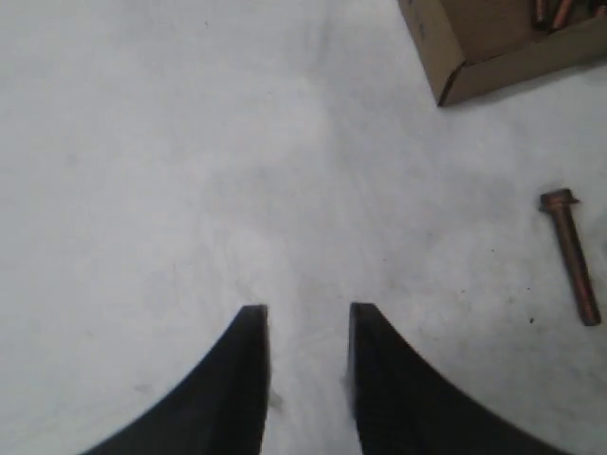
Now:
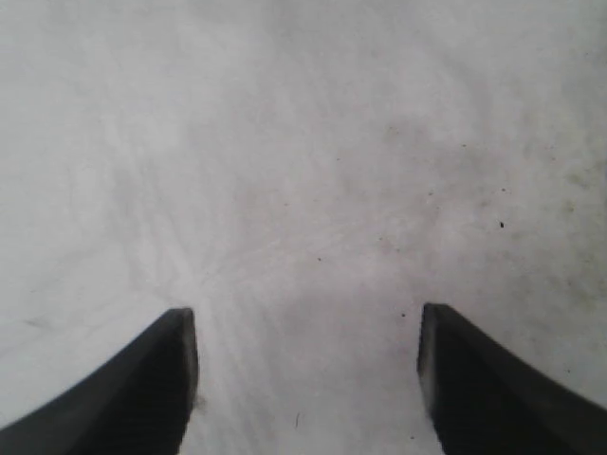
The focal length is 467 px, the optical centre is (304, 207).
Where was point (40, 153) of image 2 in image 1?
[178, 252]
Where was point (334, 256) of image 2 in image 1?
hidden
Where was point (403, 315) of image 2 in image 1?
hidden
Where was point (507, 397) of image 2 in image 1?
on the gripper
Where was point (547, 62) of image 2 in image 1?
[592, 192]
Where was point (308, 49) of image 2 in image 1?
[384, 177]
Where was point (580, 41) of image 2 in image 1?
out of view
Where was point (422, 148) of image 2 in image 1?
[479, 261]
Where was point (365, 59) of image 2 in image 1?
[431, 186]
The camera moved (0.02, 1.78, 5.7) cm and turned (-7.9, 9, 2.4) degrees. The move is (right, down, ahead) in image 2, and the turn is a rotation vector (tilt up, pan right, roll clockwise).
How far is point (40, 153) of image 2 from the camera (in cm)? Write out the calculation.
Match in image 1: (178, 252)
Lens distortion: small
Corrected for the turn = (178, 252) rotated by (7.9, -9, -2.4) degrees = (97, 195)
Shift in x = 97 − 40 = 57 px
Pixels from centre = 97 − 304 = -207 px
Depth = (focal length × move right − pixels from centre × move ahead) / shift = (467 × 0.02 − (-207) × 5.7) / 57 = (9.34 − (-1179.9)) / 57 = 1189.24 / 57 = 20.9 cm
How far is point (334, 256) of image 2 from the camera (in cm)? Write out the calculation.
Match in image 1: hidden, so can't triangulate
Estimated depth ≈ 21.8 cm
